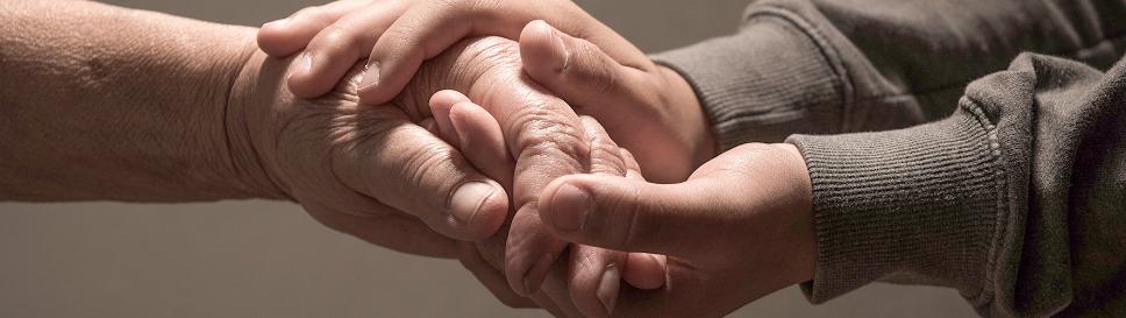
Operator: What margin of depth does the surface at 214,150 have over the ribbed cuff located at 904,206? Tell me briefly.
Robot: About 12.5 cm further away.
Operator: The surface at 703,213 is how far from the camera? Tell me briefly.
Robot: It's about 53.3 cm away.
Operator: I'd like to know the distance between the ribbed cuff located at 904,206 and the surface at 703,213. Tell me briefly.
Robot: 8.3 cm or so.
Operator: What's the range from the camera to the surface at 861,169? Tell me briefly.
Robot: Maybe 58.1 cm.
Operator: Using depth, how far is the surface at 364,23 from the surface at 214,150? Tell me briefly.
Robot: The distance is about 10.7 cm.
